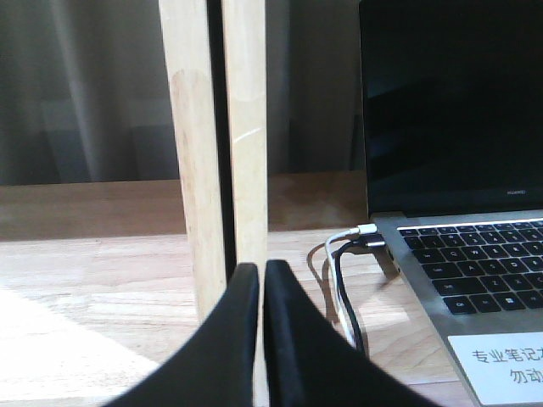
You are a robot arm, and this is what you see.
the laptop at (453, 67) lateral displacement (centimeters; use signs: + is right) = 19.3
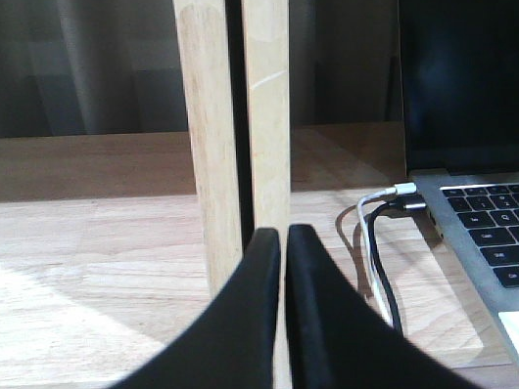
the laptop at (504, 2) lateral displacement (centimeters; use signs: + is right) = 19.3
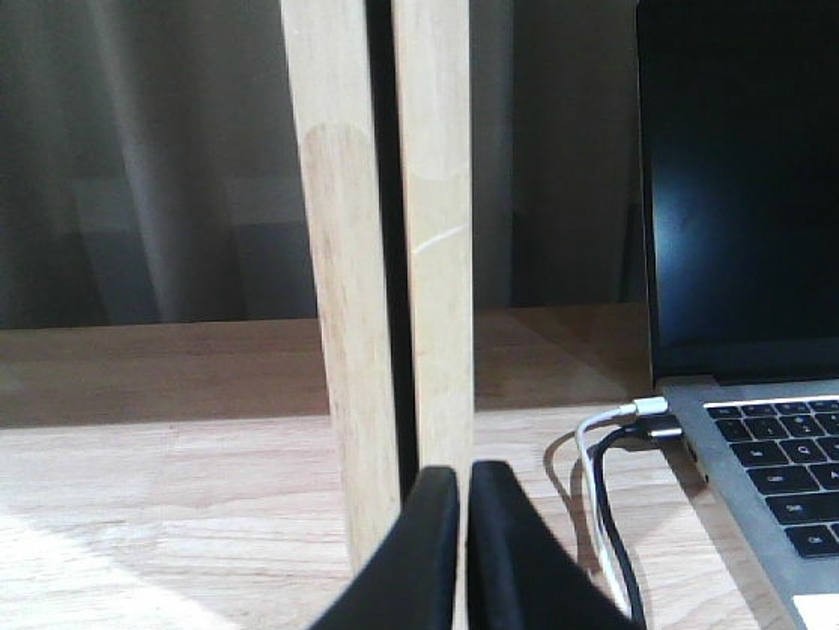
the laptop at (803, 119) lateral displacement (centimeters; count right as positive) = 19.4
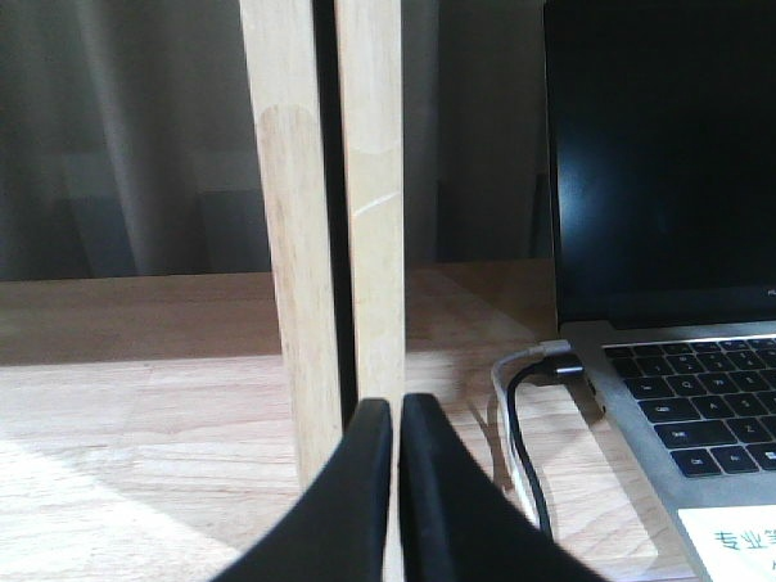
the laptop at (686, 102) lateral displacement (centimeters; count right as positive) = 19.4
